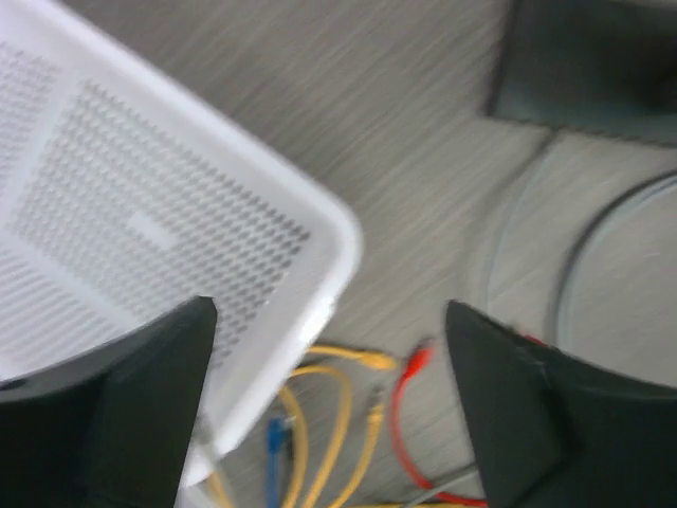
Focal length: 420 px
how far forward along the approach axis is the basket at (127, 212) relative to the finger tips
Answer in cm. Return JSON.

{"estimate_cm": 20.9}

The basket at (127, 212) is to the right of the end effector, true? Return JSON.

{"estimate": false}

